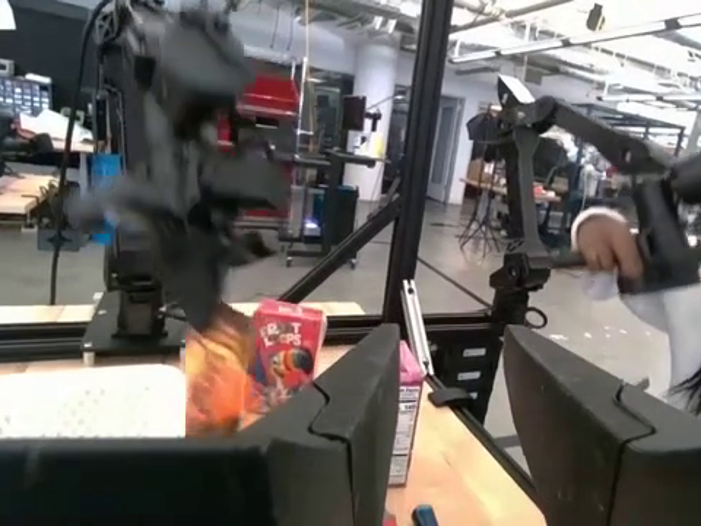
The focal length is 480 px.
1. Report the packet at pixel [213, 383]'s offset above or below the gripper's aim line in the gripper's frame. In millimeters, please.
162 mm down
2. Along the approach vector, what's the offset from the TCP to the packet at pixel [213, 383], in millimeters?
228 mm
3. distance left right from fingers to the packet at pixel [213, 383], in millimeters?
170 mm left
